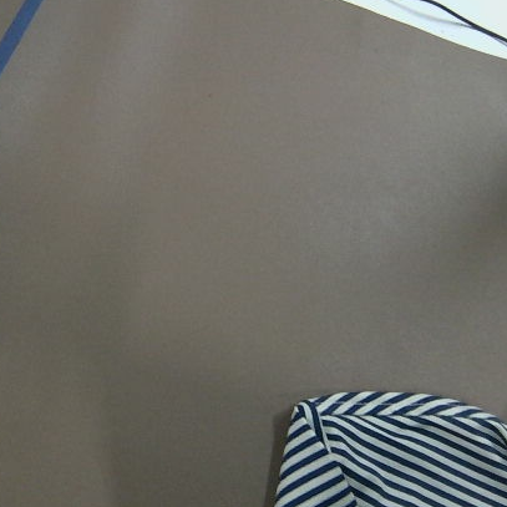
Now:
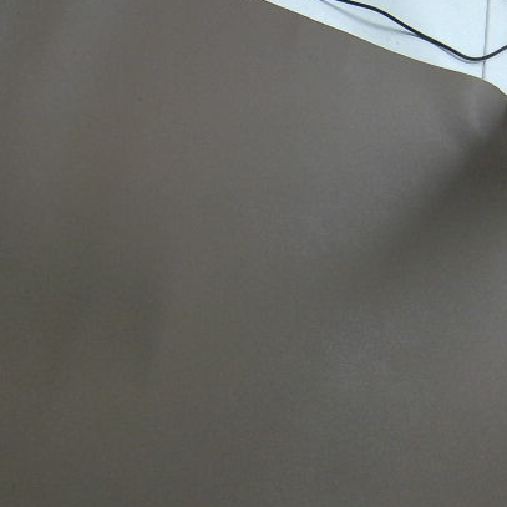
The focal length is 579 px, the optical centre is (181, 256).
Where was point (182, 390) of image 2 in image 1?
[264, 384]
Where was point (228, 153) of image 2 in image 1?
[299, 148]
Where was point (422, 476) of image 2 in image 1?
[505, 471]
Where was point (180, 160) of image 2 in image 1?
[252, 155]
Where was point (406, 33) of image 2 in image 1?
[461, 24]
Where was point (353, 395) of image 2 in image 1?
[433, 390]
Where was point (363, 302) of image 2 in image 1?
[439, 296]
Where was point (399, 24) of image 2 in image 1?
[453, 15]
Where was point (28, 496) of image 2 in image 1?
[120, 487]
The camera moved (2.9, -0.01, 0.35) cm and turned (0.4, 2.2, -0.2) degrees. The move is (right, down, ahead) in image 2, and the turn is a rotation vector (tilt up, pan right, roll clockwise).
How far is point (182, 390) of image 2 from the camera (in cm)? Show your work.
Same point in image 1: (264, 384)
Lens distortion: small
Without the rotation = (264, 384) rotated by (-0.4, -2.2, 0.2) degrees = (241, 388)
Disparity in x = 241 - 182 = 59 px
Pixels from centre = 241 - 181 = 60 px
Depth = (focal length * move right - pixels from centre * move ahead) / disparity = (579 * 2.9 - 60 * 0.35) / 59 = (1679.1 - 21) / 59 = 1658.1 / 59 = 28.1 cm
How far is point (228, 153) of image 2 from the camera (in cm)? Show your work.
Same point in image 1: (299, 148)
Lens distortion: small
Without the rotation = (299, 148) rotated by (-0.4, -2.2, 0.2) degrees = (276, 153)
Disparity in x = 276 - 228 = 48 px
Pixels from centre = 276 - 181 = 95 px
Depth = (focal length * move right - pixels from centre * move ahead) / disparity = (579 * 2.9 - 95 * 0.35) / 48 = (1679.1 - 33.25) / 48 = 1645.85 / 48 = 34.3 cm
